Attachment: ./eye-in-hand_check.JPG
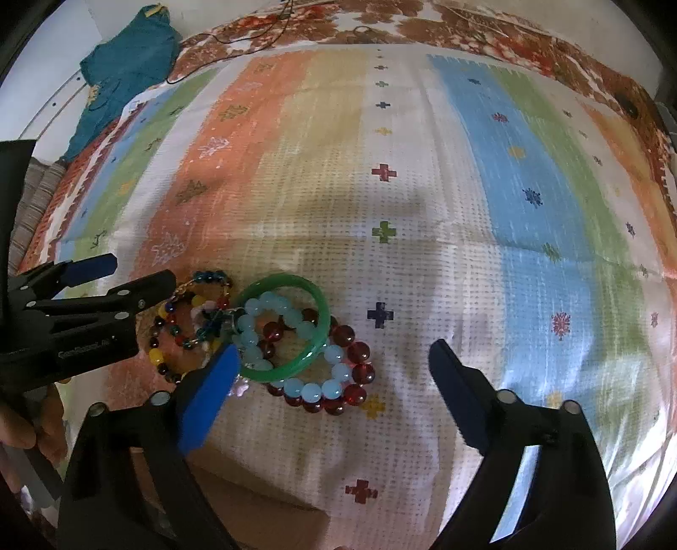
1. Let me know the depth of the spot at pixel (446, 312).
approximately 15.4 centimetres
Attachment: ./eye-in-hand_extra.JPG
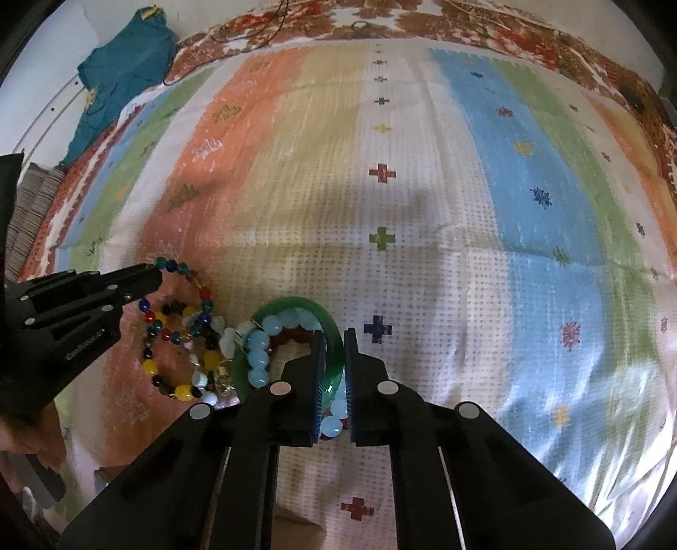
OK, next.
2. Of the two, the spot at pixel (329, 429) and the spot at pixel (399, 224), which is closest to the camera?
the spot at pixel (329, 429)
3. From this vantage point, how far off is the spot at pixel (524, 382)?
approximately 12.2 centimetres
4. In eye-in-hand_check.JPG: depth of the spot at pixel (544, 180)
approximately 18.7 centimetres
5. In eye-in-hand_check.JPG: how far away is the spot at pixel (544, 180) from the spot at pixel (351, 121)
approximately 20.9 centimetres
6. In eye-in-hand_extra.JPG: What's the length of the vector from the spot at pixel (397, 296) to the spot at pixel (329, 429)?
approximately 8.5 centimetres
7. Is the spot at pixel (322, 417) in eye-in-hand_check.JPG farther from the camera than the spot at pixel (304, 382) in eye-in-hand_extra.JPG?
yes
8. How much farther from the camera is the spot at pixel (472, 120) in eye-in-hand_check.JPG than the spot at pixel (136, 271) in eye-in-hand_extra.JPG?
8.5 centimetres
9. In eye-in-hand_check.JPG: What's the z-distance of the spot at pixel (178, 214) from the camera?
approximately 21.7 centimetres
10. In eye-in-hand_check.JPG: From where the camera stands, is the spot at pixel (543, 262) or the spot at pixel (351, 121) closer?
the spot at pixel (543, 262)
